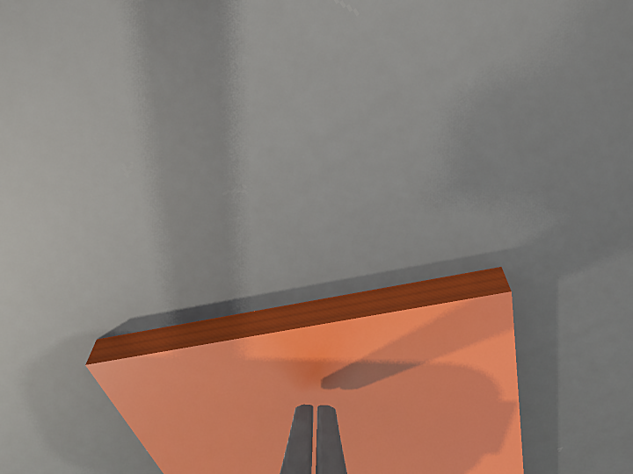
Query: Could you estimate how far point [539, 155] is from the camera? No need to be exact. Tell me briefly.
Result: It's roughly 10 cm from the lens.
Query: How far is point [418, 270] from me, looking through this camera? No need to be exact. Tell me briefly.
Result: 12 cm from the camera.
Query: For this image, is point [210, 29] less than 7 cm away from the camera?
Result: No.
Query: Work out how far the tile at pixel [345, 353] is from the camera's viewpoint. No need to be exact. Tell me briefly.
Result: Roughly 12 cm.
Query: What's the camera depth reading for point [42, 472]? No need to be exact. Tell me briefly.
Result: Estimated at 17 cm.
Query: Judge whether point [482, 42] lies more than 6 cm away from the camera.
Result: Yes.
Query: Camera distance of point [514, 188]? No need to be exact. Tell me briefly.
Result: Estimated at 11 cm.
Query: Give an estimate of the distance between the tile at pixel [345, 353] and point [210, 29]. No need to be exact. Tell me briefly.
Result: It's about 7 cm.
